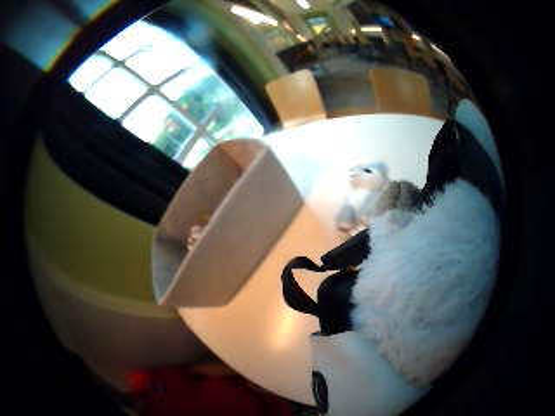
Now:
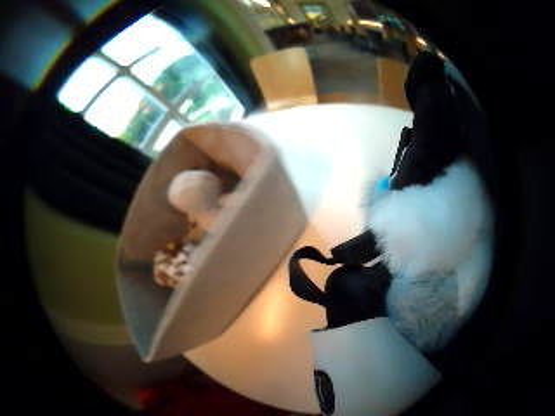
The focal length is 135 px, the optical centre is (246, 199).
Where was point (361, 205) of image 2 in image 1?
[353, 189]
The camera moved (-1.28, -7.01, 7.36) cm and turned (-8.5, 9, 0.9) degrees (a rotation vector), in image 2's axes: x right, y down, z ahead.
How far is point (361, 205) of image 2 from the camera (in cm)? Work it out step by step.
In image 1: (353, 189)
Lens distortion: too large to triangulate
Depth by eye ≈ 18.4 cm
